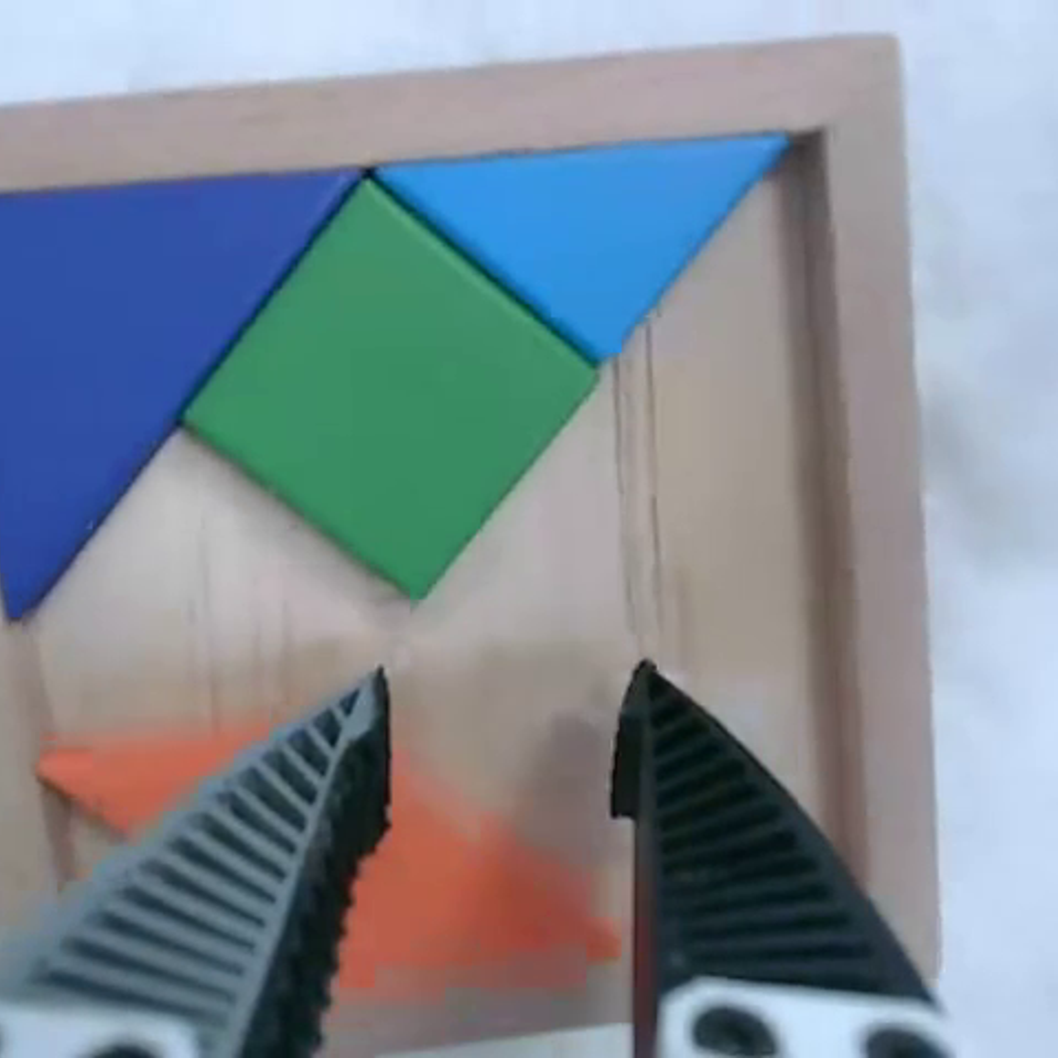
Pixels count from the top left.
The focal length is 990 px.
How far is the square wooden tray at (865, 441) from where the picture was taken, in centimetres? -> Around 13.0cm.
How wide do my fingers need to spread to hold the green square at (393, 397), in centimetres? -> Around 3.8cm.
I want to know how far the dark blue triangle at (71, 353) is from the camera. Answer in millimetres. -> Around 123mm.
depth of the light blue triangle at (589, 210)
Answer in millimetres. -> Around 123mm.
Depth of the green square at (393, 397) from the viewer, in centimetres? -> Around 12.5cm.
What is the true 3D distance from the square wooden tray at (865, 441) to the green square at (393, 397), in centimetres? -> Around 6.2cm.
